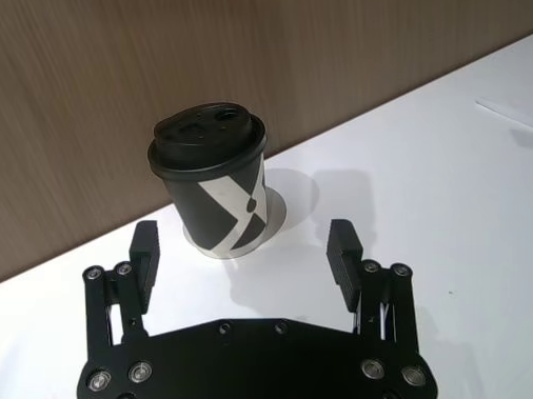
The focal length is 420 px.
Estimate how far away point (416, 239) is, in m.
0.297
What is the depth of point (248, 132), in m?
0.282
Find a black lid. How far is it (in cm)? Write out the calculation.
Pixel: (204, 141)
Endpoints: (148, 154), (264, 129)
Span in the image = sqrt((264 - 148)^2 + (154 - 129)^2) = 119 px
Actual span: about 8.3 cm
Depth = focal length * actual span / span in the image = 420 * 8.3 / 119 = 29.3 cm
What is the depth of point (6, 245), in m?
0.352
